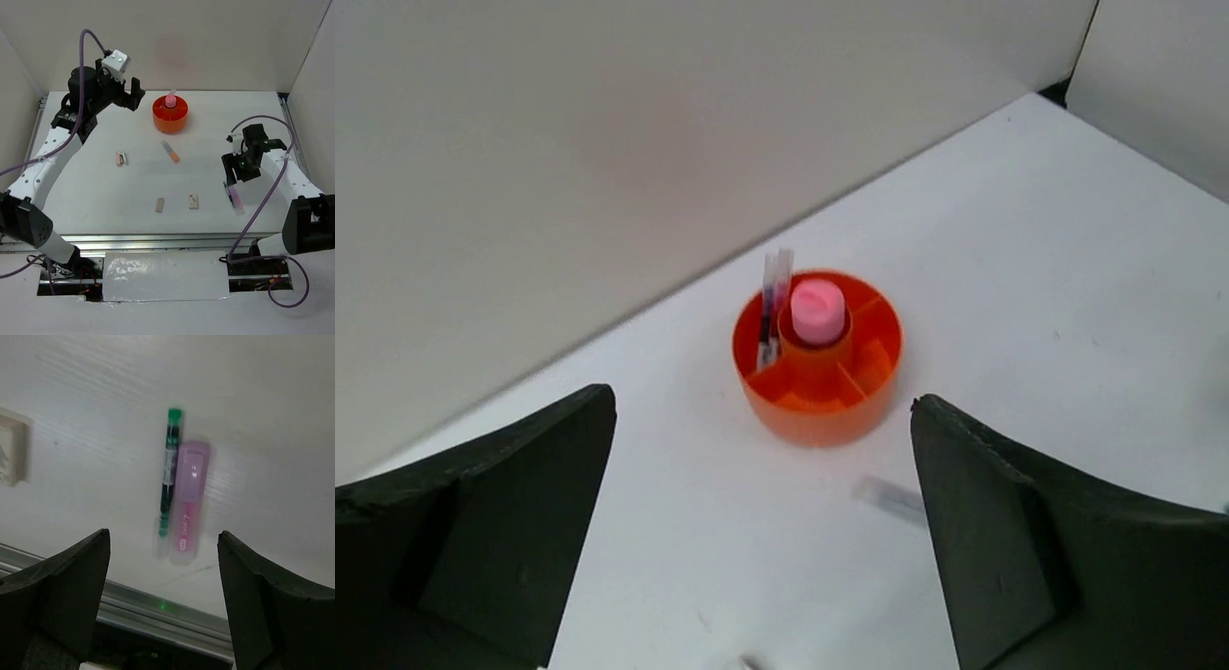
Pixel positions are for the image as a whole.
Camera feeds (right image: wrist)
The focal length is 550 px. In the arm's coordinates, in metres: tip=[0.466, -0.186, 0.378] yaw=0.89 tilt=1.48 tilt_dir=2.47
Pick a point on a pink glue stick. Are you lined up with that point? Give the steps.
Pink glue stick: at (817, 310)
Spot straight below the gripper: (810, 606)
Gap right in the image ≈ 0.015 m
Gap up in the image ≈ 0.186 m
Image right, in the arm's axes = (cos(yaw), sin(yaw)) = (cos(0.89), sin(0.89)) = (0.629, 0.777)
Image up, in the arm's axes = (-sin(yaw), cos(yaw)) = (-0.777, 0.629)
Move = gap right × image right + gap up × image up = 0.015 × (0.629, 0.777) + 0.186 × (-0.777, 0.629) = (-0.135, 0.129) m
Target = tip + move = (0.466, -0.186) + (-0.135, 0.129) = (0.331, -0.057) m
Distance to move = √((-0.135)² + 0.129²) = 0.187 m
Lined up (within 0.02 m)? 0.187 ≥ 0.02, so no
